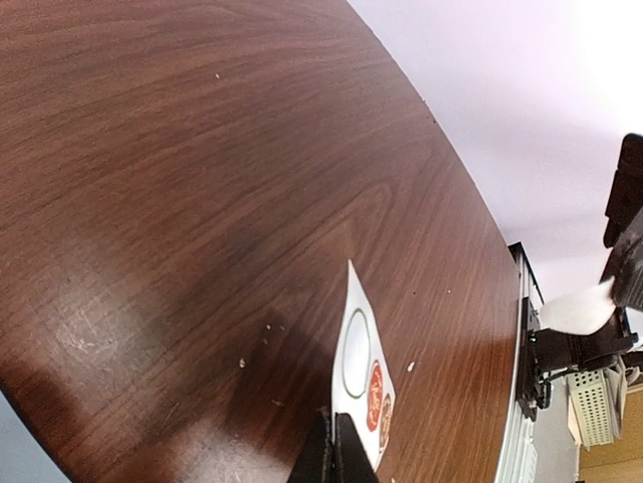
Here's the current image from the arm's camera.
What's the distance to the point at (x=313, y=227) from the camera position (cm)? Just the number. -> 19.2
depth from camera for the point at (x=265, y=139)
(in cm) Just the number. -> 18.9
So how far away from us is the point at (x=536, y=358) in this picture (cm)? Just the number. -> 38.4
